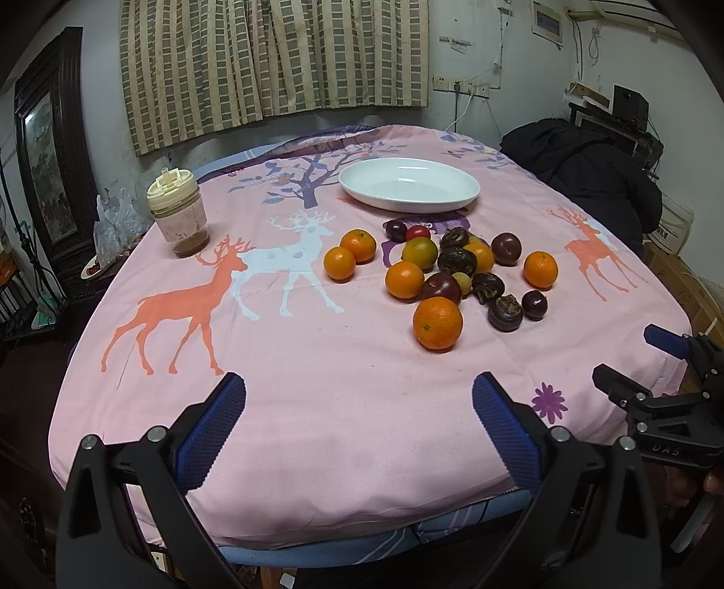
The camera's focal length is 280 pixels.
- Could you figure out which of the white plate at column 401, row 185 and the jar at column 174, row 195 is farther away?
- The white plate.
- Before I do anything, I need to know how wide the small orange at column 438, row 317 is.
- 4.1cm.
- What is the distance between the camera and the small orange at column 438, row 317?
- 21.0cm.
